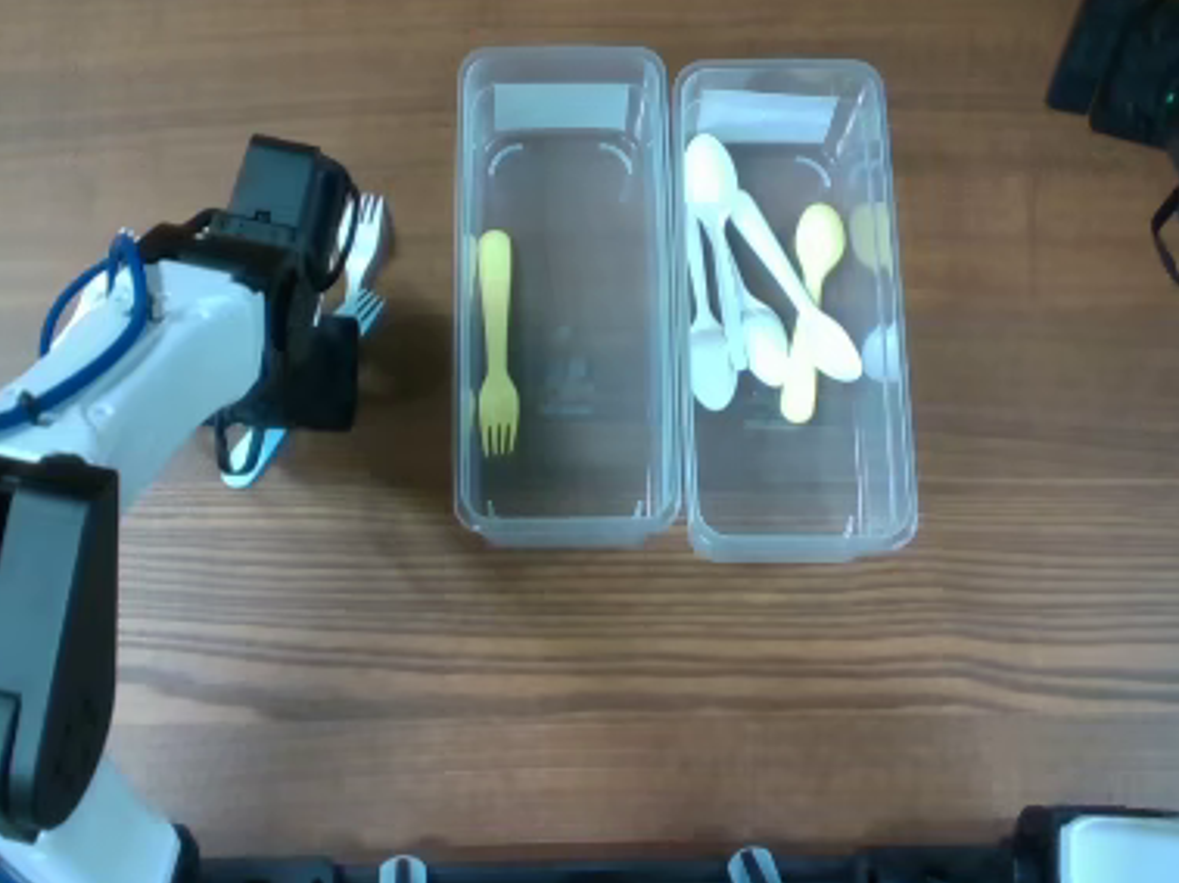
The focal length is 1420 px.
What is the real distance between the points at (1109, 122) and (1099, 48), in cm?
3.7
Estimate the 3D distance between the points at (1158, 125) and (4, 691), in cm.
55.5
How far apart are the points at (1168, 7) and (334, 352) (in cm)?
47.5
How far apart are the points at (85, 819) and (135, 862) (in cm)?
8.3
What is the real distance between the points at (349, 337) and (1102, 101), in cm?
42.8
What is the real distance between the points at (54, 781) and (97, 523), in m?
0.087
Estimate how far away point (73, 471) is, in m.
0.468
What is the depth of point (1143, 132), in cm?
67.1
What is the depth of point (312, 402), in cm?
83.0
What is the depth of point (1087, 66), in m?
0.684
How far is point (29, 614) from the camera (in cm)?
45.5
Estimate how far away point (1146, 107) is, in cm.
66.6
